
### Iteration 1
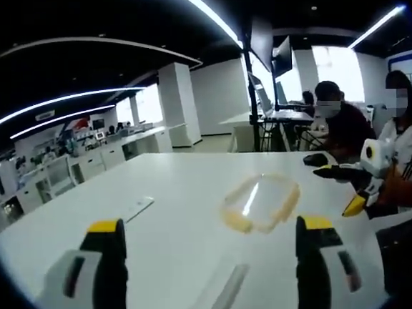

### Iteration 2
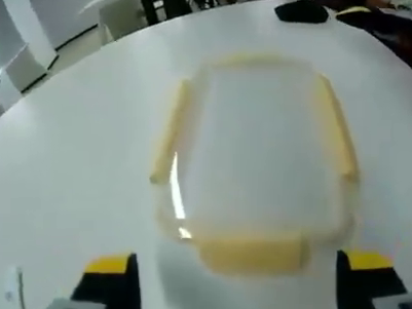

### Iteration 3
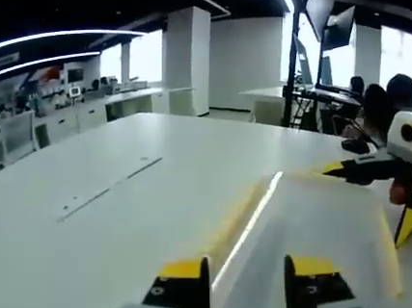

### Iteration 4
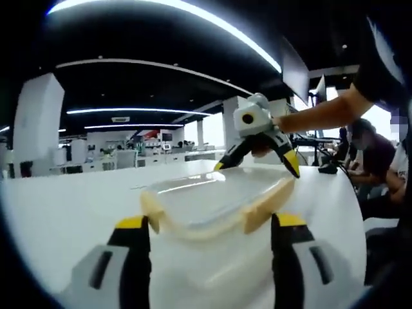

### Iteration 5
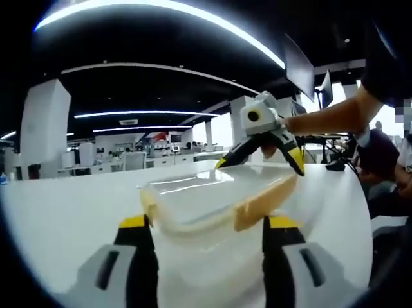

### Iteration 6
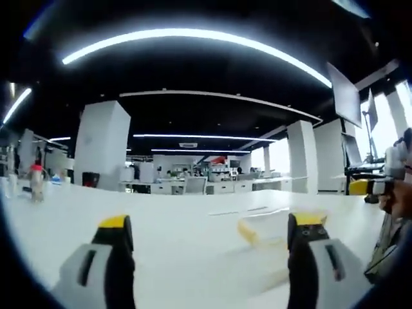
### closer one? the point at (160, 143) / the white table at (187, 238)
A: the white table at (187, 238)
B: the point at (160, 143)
A

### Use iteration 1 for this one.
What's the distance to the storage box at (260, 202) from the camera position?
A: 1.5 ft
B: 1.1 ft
B

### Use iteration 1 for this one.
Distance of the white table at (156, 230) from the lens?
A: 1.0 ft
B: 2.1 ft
A

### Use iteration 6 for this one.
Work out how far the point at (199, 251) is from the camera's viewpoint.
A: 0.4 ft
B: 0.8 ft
B

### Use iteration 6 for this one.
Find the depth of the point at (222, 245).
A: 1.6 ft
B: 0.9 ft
B

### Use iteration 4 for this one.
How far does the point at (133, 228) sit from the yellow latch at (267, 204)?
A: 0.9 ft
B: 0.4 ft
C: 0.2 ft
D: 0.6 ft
B

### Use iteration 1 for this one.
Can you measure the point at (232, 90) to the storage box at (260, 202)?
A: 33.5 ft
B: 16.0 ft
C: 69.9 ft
B

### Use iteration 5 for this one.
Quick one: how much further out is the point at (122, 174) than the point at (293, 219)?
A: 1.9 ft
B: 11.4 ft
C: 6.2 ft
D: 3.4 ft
A

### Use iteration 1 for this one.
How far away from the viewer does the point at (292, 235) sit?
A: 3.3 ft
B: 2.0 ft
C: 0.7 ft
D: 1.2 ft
C

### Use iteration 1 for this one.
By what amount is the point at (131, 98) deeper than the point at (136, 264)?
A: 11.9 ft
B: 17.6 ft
B

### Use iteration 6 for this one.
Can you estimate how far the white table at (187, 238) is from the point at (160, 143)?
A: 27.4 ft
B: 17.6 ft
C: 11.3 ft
B

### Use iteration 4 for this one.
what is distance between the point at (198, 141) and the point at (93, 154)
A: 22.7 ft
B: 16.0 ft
B

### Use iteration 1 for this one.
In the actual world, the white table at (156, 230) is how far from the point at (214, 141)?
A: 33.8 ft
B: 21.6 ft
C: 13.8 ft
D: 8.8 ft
C

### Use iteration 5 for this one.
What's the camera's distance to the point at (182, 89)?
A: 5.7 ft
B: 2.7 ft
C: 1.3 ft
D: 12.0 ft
D

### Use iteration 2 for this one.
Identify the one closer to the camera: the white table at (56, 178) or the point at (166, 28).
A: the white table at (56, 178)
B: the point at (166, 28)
A

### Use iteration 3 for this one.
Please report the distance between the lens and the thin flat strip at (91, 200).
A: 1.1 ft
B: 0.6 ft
A

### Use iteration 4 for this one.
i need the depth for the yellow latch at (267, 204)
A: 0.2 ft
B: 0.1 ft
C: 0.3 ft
C

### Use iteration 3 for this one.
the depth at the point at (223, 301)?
0.5 ft.

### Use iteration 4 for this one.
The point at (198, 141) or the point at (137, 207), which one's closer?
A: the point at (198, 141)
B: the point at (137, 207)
B

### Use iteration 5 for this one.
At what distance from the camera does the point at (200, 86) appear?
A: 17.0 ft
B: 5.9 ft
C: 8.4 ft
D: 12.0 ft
D

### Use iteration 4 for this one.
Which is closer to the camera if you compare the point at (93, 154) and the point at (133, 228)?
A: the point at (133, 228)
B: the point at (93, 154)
A

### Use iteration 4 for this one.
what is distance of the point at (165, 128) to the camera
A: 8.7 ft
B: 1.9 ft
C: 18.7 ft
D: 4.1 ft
C

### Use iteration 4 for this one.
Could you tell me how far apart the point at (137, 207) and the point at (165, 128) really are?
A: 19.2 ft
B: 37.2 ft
A

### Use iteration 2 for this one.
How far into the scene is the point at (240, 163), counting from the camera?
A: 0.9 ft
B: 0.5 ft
B

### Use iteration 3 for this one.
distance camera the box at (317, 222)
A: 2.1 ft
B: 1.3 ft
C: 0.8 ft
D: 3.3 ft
C

